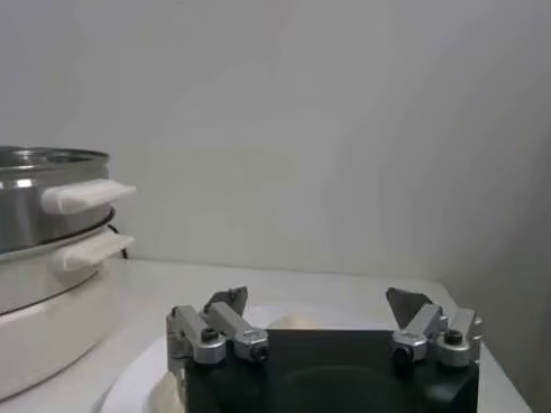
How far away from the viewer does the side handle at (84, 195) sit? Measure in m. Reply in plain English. The camera is separated from the side handle at (84, 195) by 0.365 m.
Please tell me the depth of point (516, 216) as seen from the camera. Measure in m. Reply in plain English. The camera is separated from point (516, 216) by 0.605 m.
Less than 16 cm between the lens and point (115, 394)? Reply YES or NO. NO
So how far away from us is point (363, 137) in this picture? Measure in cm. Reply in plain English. The range from the camera to point (363, 137) is 61.8 cm.
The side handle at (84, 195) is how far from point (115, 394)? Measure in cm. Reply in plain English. The distance from point (115, 394) to the side handle at (84, 195) is 19.1 cm.
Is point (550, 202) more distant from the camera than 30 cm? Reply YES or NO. YES
